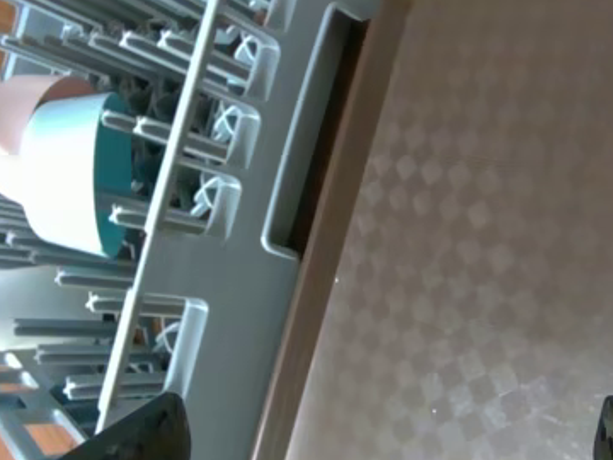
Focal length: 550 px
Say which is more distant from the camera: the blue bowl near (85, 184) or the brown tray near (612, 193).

The blue bowl is more distant.

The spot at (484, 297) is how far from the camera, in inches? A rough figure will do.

About 10 inches from the camera.

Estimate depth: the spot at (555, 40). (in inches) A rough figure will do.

The spot at (555, 40) sits about 10 inches away.

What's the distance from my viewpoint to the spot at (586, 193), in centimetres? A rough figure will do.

Around 23 centimetres.

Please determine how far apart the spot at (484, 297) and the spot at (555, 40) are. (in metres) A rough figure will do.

Close to 0.13 metres.

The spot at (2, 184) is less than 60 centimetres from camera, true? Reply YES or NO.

YES

